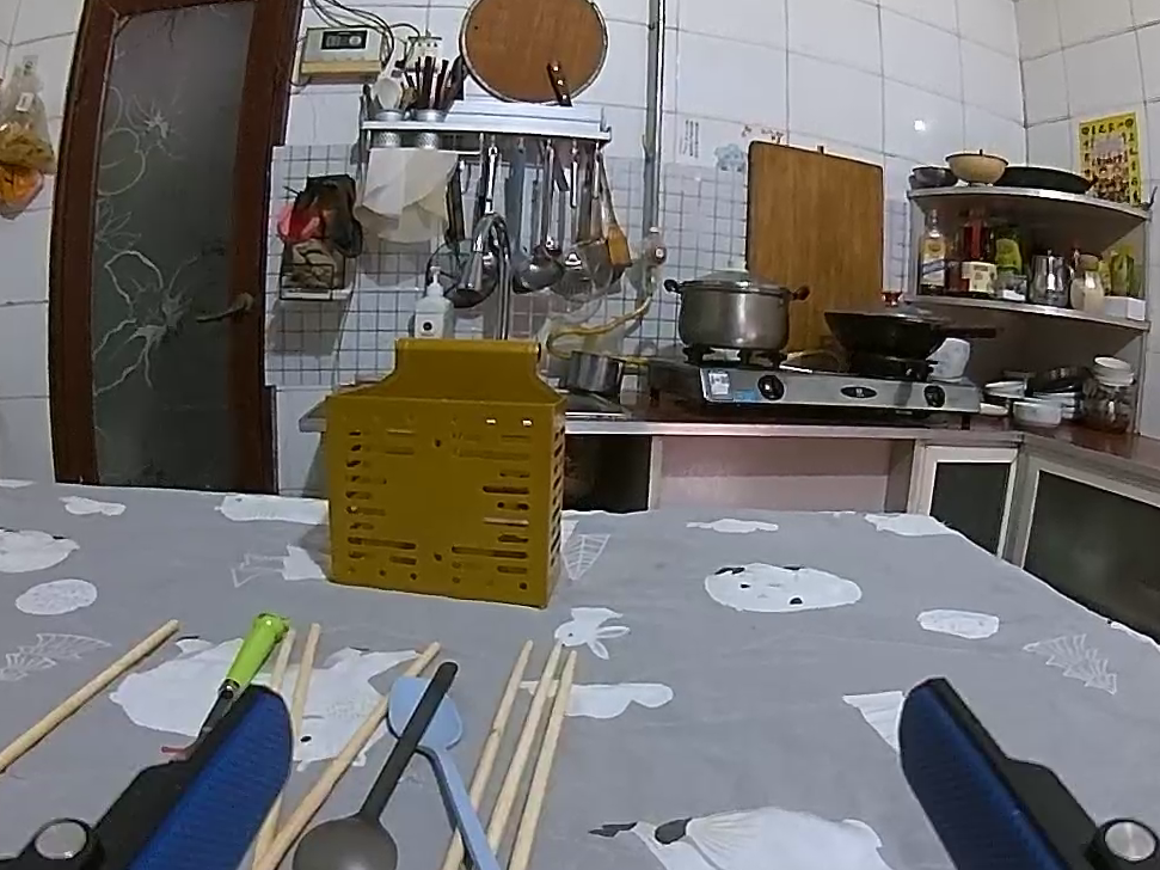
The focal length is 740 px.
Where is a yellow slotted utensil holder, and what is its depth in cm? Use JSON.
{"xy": [449, 502], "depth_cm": 46.0}
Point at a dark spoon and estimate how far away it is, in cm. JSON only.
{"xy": [369, 815], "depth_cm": 24.0}
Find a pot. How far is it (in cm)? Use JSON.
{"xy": [734, 313], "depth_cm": 148.3}
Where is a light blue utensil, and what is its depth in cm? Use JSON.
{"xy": [459, 791], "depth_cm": 25.3}
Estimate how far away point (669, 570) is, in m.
0.527
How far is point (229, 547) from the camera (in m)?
0.515
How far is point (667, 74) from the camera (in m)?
1.719
